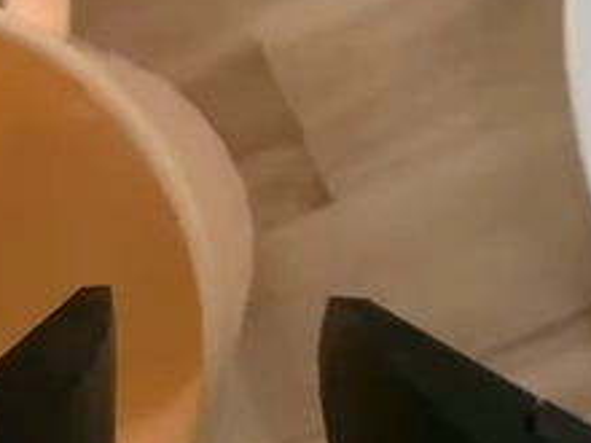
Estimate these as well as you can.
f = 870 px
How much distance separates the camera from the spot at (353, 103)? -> 215 millimeters.
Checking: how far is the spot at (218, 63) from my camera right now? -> 214 millimeters.
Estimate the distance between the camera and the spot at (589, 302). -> 215 millimeters.
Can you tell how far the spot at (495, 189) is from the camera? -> 215 millimeters.
